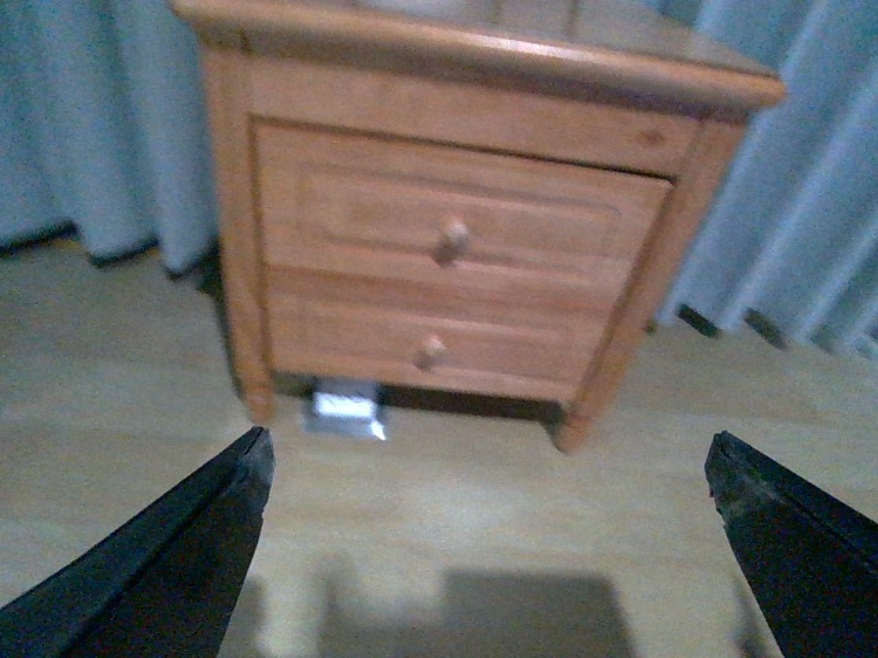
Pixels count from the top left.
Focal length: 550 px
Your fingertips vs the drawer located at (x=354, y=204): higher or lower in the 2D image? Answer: lower
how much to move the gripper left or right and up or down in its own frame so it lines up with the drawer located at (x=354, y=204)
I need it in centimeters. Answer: 8.5 to the left and 7.6 down
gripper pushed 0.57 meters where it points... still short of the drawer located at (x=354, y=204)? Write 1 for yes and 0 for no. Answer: 0
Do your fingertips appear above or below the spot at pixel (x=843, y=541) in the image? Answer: above
